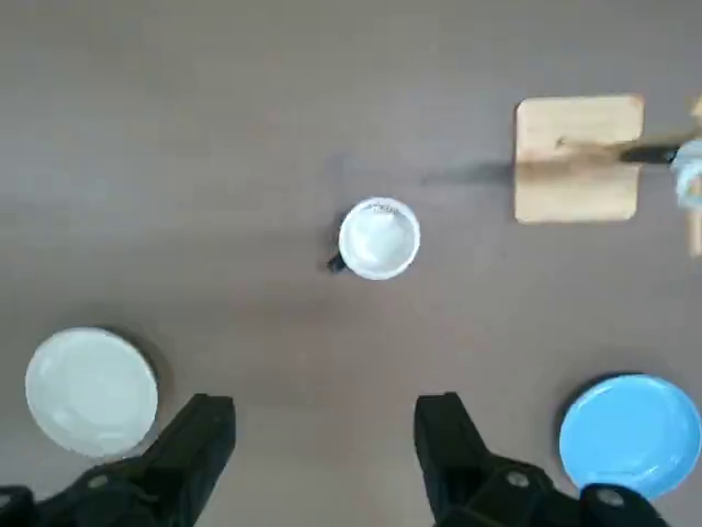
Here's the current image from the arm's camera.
The camera is separated from pixel (252, 164) by 0.588 m.
The Euclidean distance from pixel (363, 273) to pixel (252, 164) measures 0.224 m.
Along the camera's viewing axis, pixel (21, 124) is 0.592 m out.
